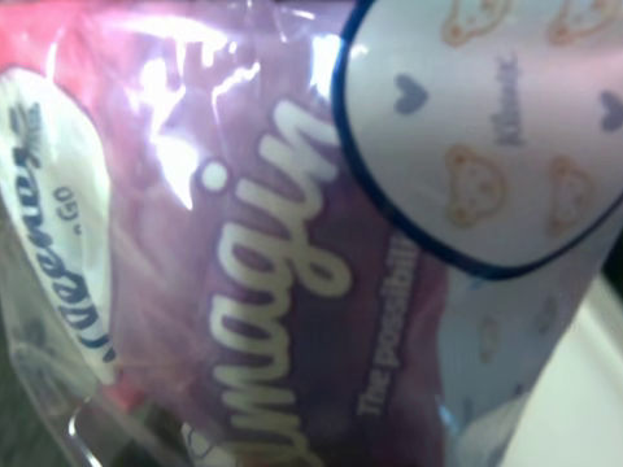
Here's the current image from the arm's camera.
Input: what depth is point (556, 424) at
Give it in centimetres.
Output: I'd estimate 42 centimeters.
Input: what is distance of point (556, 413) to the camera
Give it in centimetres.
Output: Around 43 centimeters.
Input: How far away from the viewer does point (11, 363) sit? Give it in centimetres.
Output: It's about 41 centimeters away.
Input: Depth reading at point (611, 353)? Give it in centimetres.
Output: 42 centimeters or so.
